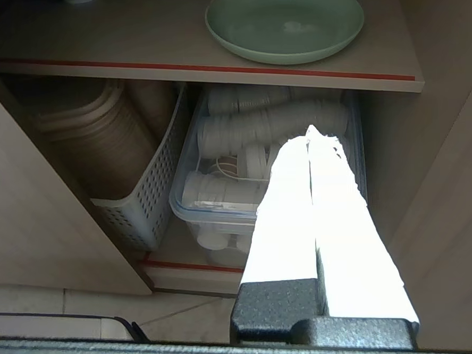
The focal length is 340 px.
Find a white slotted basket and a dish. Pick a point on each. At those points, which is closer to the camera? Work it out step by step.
White slotted basket: at (143, 194), depth ≈ 59.7 cm
Dish: at (285, 19), depth ≈ 47.2 cm
Compare the depths: 47.2 < 59.7
Closer to the camera: dish
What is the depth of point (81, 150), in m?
0.53
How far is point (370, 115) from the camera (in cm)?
60.2
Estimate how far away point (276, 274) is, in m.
0.07
